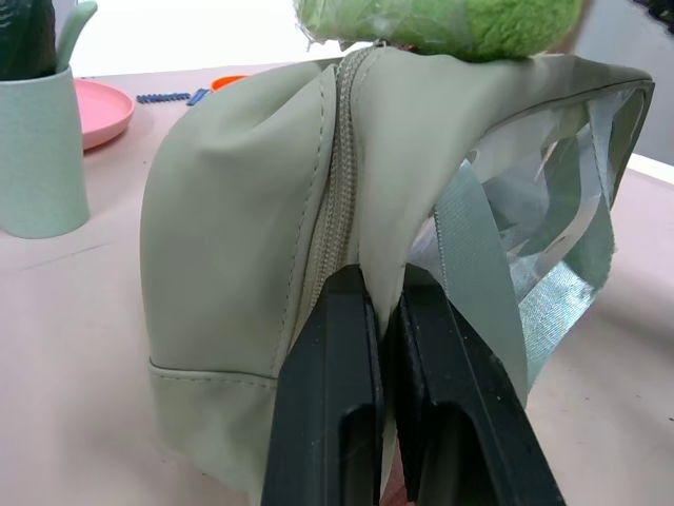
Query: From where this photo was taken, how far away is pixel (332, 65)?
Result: Close to 4.2 inches.
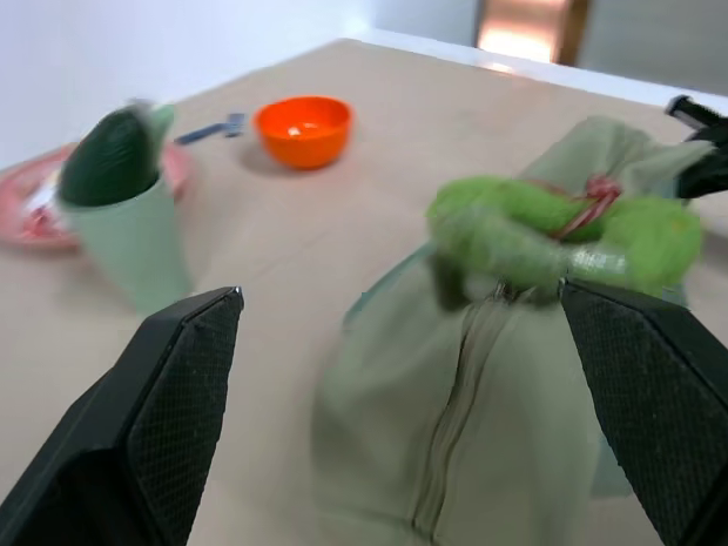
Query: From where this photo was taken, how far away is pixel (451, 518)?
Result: Close to 7.6 inches.
